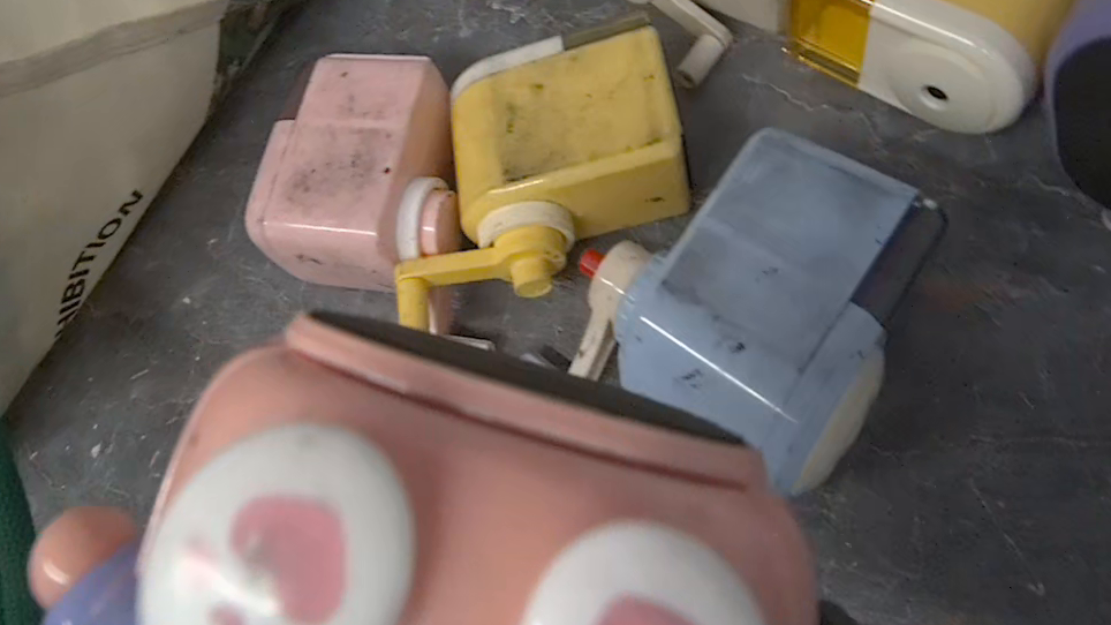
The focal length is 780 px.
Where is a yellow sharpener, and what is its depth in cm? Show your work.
Position in the image: (562, 111)
Edge pixels: (494, 55), (556, 274)
Size in pixels = sqrt((556 - 494)^2 + (274 - 55)^2) = 228 px
Real size: about 8.4 cm
Depth = focal length * real size / size in pixels = 780 * 8.4 / 228 = 28.7 cm
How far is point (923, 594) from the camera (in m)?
0.226
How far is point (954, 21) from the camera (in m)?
0.251
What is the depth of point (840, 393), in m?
0.206
